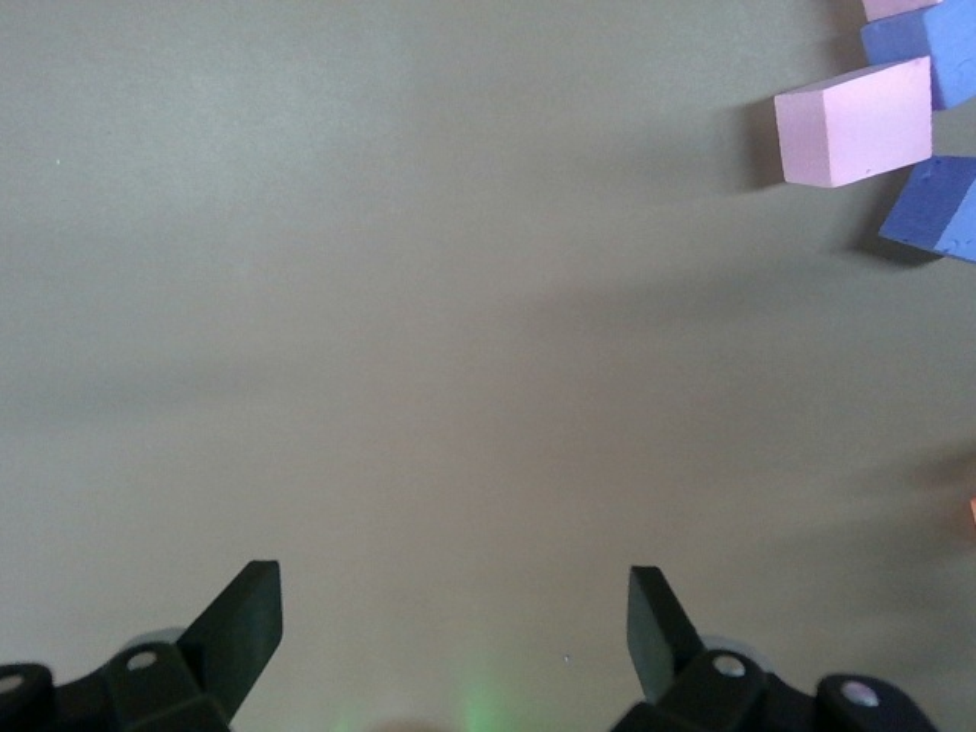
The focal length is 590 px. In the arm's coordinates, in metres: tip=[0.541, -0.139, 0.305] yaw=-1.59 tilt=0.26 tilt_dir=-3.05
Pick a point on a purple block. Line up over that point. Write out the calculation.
Purple block: at (934, 214)
Where the gripper would land: (465, 314)
Error right in the image ~ 0.324 m
Error up in the image ~ 0.073 m
Image right, in the arm's axes = (cos(yaw), sin(yaw)) = (cos(-1.59), sin(-1.59)) = (-0.019, -1.000)
Image up, in the arm's axes = (-sin(yaw), cos(yaw)) = (1.000, -0.019)
Move = error right * image right + error up * image up = 0.324 * (-0.019, -1.000) + 0.073 * (1.000, -0.019) = (0.067, -0.325) m
Target = tip + move = (0.541, -0.139) + (0.067, -0.325) = (0.608, -0.464) m
Distance to move = sqrt(0.067**2 + (-0.325)**2) = 0.332 m
Lined up to begin with (within 0.02 m)? 0.332 >= 0.02, so no
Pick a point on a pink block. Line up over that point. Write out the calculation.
Pink block: at (859, 125)
Where the gripper would land: (465, 314)
Error right in the image ~ 0.248 m
Error up in the image ~ 0.130 m
Image right, in the arm's axes = (cos(yaw), sin(yaw)) = (cos(-1.59), sin(-1.59)) = (-0.019, -1.000)
Image up, in the arm's axes = (-sin(yaw), cos(yaw)) = (1.000, -0.019)
Move = error right * image right + error up * image up = 0.248 * (-0.019, -1.000) + 0.130 * (1.000, -0.019) = (0.125, -0.250) m
Target = tip + move = (0.541, -0.139) + (0.125, -0.250) = (0.666, -0.389) m
Distance to move = sqrt(0.125**2 + (-0.250)**2) = 0.280 m
Lined up to begin with (within 0.02 m)? 0.280 >= 0.02, so no
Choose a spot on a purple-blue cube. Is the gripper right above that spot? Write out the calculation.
Purple-blue cube: at (940, 31)
Where the gripper would land: (465, 314)
Error right in the image ~ 0.286 m
Error up in the image ~ 0.180 m
Image right, in the arm's axes = (cos(yaw), sin(yaw)) = (cos(-1.59), sin(-1.59)) = (-0.019, -1.000)
Image up, in the arm's axes = (-sin(yaw), cos(yaw)) = (1.000, -0.019)
Move = error right * image right + error up * image up = 0.286 * (-0.019, -1.000) + 0.180 * (1.000, -0.019) = (0.175, -0.289) m
Target = tip + move = (0.541, -0.139) + (0.175, -0.289) = (0.716, -0.428) m
Distance to move = sqrt(0.175**2 + (-0.289)**2) = 0.338 m
Lined up (within 0.02 m)? 0.338 >= 0.02, so no
